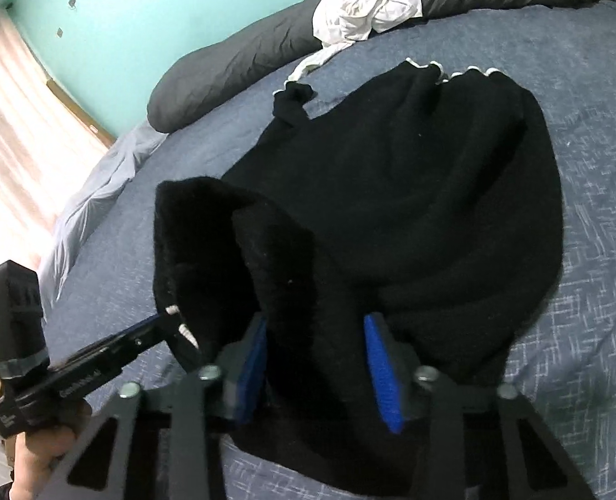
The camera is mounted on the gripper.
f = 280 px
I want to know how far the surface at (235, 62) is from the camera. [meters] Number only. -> 0.735
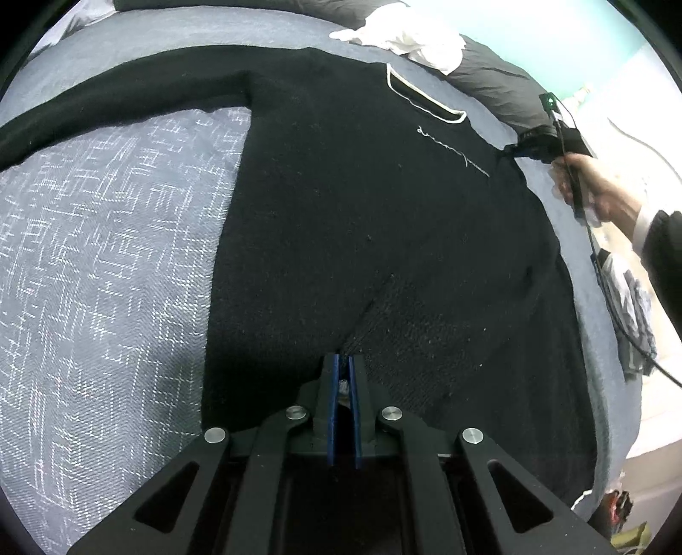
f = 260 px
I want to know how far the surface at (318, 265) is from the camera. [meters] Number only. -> 0.131
